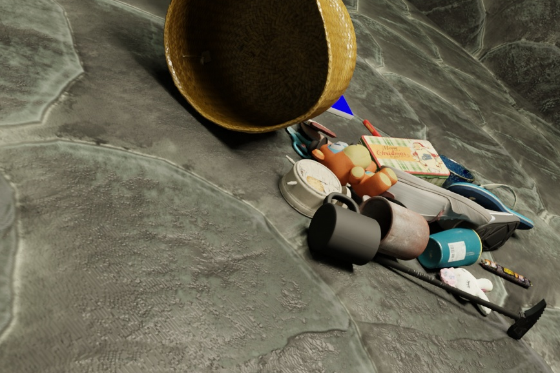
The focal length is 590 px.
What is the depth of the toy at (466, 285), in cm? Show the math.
Endpoints: (441, 269), (491, 310)
Real size ≈ 12.0 cm
Size in the image = sqrt((491 - 441)^2 + (310 - 269)^2) = 65 px
Depth = focal length * real size / size in the image = 590 * 12.0 / 65 = 108.9 cm
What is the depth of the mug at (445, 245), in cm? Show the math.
Endpoints: (417, 257), (482, 248)
Real size ≈ 12.4 cm
Size in the image = sqrt((482 - 417)^2 + (257 - 248)^2) = 66 px
Depth = focal length * real size / size in the image = 590 * 12.4 / 66 = 110.8 cm
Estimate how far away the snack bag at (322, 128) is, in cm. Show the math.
Endpoints: (305, 121), (336, 137)
Real size ≈ 7.1 cm
Size in the image = sqrt((336 - 305)^2 + (137 - 121)^2) = 35 px
Depth = focal length * real size / size in the image = 590 * 7.1 / 35 = 119.7 cm
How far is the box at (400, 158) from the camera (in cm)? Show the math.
Endpoints: (359, 141), (449, 172)
Real size ≈ 20.8 cm
Size in the image = sqrt((449 - 359)^2 + (172 - 141)^2) = 95 px
Depth = focal length * real size / size in the image = 590 * 20.8 / 95 = 129.2 cm
